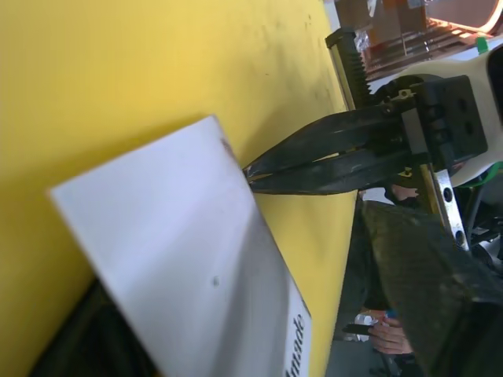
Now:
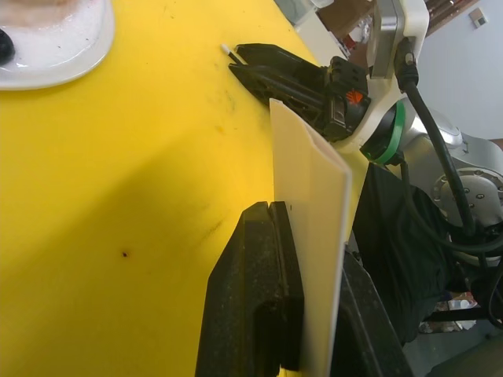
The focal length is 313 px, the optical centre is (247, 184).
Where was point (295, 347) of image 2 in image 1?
on the gripper
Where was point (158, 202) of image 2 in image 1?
hidden
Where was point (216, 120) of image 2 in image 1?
[255, 64]
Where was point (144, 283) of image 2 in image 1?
hidden
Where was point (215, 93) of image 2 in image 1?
[260, 30]
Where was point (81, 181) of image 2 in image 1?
[67, 66]
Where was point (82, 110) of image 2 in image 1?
out of view
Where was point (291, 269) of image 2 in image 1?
on the gripper
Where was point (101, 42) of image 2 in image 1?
out of view
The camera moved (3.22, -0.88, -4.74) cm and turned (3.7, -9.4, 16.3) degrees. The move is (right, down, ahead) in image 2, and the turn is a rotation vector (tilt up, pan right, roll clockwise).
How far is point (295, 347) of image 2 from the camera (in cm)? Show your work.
Same point in image 1: it moves with the camera, so can't triangulate
Depth: about 6.3 cm
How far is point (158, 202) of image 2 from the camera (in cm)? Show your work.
Same point in image 1: hidden, so can't triangulate
Depth: about 13.7 cm
